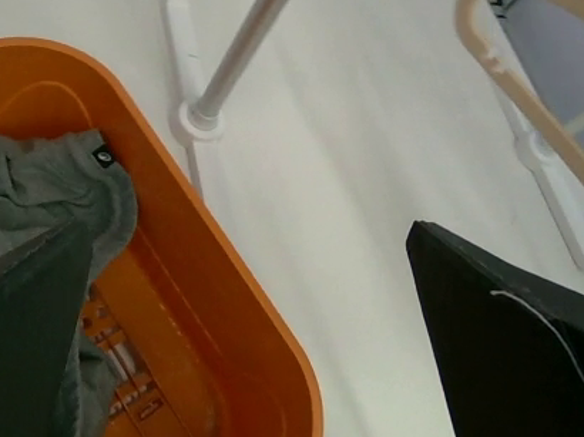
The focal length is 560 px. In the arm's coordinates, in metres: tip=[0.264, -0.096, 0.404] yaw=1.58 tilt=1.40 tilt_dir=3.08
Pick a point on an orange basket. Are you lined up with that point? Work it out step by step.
Orange basket: pixel (217, 413)
Going straight down, the gripper lands at: (102, 385)
Offset right in the image: about 0.108 m
Offset up in the image: about -0.010 m
Image right, in the arm's axes = (cos(yaw), sin(yaw)) = (cos(1.58), sin(1.58)) = (-0.009, 1.000)
Image up, in the arm's axes = (-sin(yaw), cos(yaw)) = (-1.000, -0.009)
Move = offset right * image right + offset up * image up = 0.108 * (-0.009, 1.000) + (-0.010) * (-1.000, -0.009) = (0.009, 0.108) m
Goal = tip + move = (0.264, -0.096) + (0.009, 0.108) = (0.273, 0.012) m
Length of the move = sqrt(0.009^2 + 0.108^2) = 0.108 m
Lined up (within 0.02 m)? 0.108 >= 0.02, so no
